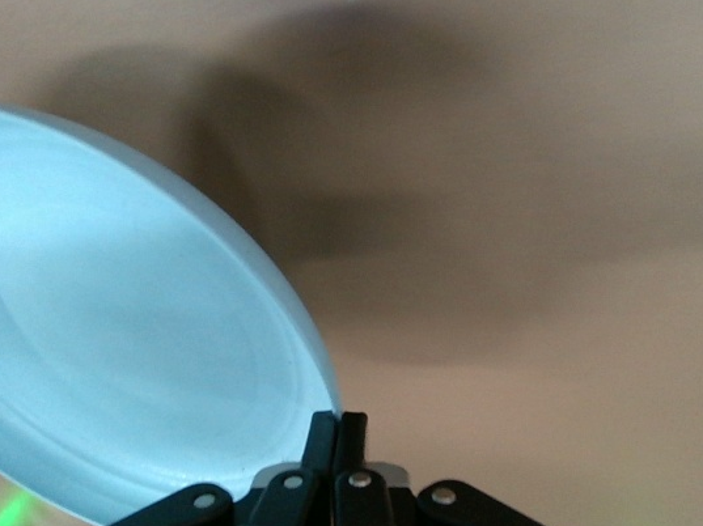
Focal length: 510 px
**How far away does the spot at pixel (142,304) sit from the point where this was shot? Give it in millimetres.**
About 184 mm.

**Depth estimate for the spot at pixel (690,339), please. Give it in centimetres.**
About 25.4 cm.

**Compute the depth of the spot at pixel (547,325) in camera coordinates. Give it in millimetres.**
About 274 mm.

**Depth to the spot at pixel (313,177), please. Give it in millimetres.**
About 257 mm.

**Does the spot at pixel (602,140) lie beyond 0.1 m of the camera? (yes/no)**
Yes.

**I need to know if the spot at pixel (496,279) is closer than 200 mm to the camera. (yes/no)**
No.

